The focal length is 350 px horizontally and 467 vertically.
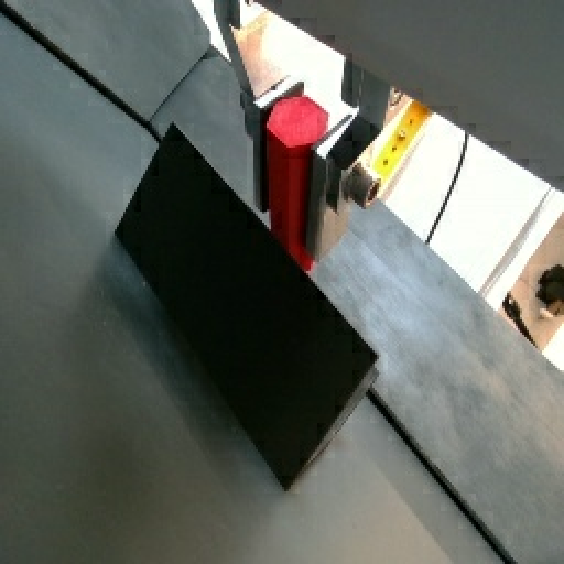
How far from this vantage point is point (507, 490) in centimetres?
30.9

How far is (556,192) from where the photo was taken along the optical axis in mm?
456

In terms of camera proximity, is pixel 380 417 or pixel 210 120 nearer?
pixel 380 417

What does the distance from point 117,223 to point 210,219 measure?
62 mm

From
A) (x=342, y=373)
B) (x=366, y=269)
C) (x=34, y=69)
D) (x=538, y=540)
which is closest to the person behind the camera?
(x=342, y=373)

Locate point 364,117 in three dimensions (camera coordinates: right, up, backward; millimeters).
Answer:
(27, 38, -104)

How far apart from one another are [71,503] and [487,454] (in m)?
0.362

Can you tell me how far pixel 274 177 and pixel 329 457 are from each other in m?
0.107

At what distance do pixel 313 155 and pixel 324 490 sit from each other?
101 mm

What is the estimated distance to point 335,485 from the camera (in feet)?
0.502

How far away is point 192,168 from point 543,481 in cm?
37.5

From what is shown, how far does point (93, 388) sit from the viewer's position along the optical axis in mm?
89

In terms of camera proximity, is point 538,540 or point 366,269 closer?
point 538,540

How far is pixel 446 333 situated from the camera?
15.14 inches

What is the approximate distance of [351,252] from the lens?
422mm

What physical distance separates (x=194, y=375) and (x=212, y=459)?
0.102ft

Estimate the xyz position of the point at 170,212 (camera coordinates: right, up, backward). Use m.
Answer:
(-0.047, 0.024, -0.154)

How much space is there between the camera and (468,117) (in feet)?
0.206

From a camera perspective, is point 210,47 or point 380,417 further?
point 210,47

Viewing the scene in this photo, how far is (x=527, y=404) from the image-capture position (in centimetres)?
35.6

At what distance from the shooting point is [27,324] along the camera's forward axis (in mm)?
87

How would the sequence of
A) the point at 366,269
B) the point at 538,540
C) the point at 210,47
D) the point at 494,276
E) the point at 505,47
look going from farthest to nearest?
the point at 210,47 > the point at 494,276 > the point at 366,269 > the point at 538,540 > the point at 505,47

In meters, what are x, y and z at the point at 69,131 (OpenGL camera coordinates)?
(-0.134, 0.075, -0.222)
